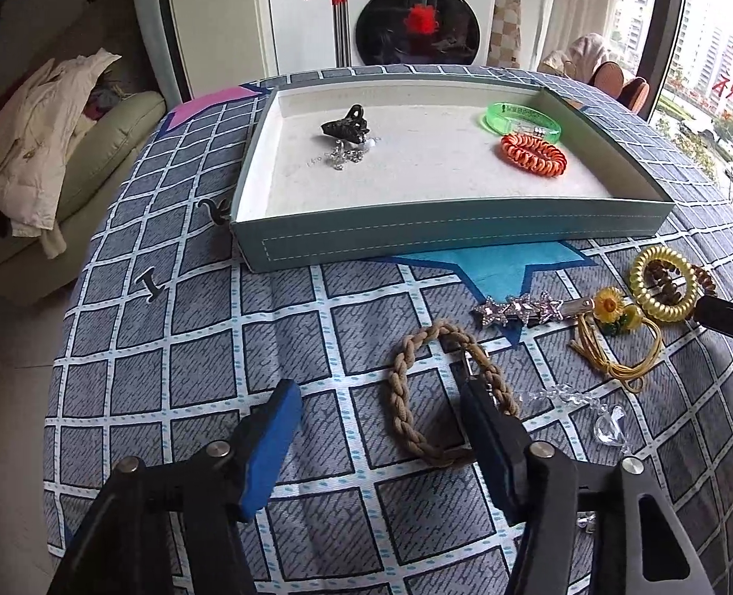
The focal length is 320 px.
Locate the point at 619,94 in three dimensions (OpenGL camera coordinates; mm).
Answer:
(762, 631, -617)

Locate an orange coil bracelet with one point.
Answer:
(535, 153)

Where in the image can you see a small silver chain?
(345, 158)

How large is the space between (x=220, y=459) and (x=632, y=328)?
0.629 ft

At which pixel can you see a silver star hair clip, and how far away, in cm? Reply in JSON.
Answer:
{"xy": [522, 308], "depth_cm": 13.8}

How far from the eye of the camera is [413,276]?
0.159m

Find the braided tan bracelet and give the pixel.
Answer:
(402, 405)

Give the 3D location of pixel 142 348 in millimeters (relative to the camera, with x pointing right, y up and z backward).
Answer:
(-121, -27, -144)

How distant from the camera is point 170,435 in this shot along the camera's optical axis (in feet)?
0.385

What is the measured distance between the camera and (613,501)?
5.0cm

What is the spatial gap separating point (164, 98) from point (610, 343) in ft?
4.069

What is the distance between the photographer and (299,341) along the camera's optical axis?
0.139 metres

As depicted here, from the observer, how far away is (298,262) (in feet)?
0.528

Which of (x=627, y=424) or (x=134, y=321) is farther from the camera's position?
(x=134, y=321)

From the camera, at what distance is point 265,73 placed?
0.800 meters

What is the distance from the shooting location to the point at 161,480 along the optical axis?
0.063 meters

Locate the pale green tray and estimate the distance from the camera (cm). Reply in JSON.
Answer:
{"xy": [430, 237], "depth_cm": 15.8}

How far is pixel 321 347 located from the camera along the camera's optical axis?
13.8 cm

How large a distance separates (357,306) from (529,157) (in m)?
0.174

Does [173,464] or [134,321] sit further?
[134,321]

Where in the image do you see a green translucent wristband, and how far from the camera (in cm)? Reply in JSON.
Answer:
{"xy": [522, 121], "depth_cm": 26.8}

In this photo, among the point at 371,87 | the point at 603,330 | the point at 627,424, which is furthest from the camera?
the point at 371,87

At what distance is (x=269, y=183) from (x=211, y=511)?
200 mm
